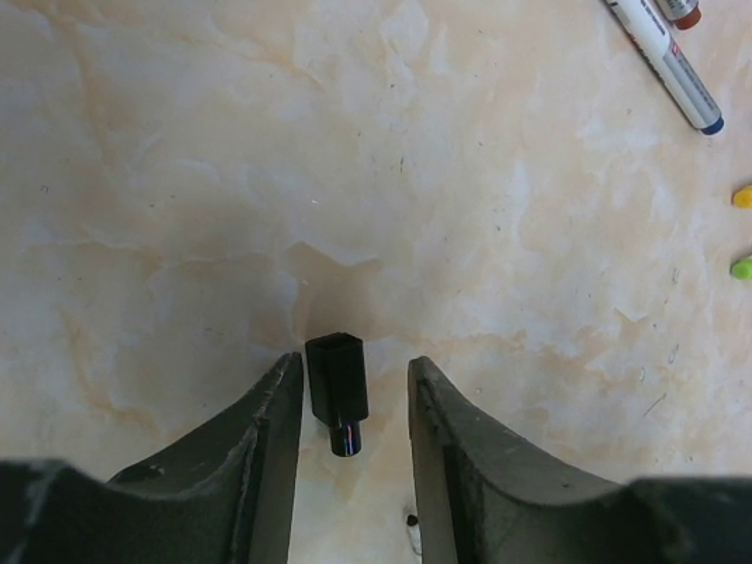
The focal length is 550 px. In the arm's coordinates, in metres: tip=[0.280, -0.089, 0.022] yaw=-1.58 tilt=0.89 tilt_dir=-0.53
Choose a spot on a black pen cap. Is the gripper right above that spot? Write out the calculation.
Black pen cap: pixel (336, 388)
Going straight down, the gripper lands at: (351, 369)
Error right in the image ≈ -0.004 m
Error up in the image ≈ -0.005 m
Image right, in the arm's axes = (cos(yaw), sin(yaw)) = (cos(-1.58), sin(-1.58)) = (-0.009, -1.000)
Image up, in the arm's axes = (-sin(yaw), cos(yaw)) = (1.000, -0.009)
Move = error right × image right + error up × image up = -0.004 × (-0.009, -1.000) + (-0.005) × (1.000, -0.009) = (-0.005, 0.004) m
New position = tip + move = (0.280, -0.089) + (-0.005, 0.004) = (0.275, -0.085) m
Distance to move = √((-0.005)² + 0.004²) = 0.006 m
Lined up (within 0.02 m)? 0.006 < 0.02, so yes
